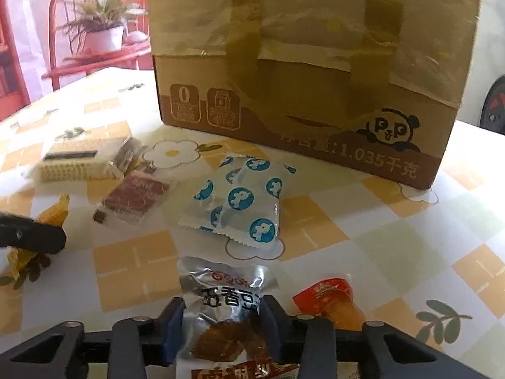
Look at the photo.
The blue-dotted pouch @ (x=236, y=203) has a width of 6 centimeters.
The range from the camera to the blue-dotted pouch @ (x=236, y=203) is 22 centimeters.
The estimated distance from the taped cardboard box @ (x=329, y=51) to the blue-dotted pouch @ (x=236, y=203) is 15 centimeters.
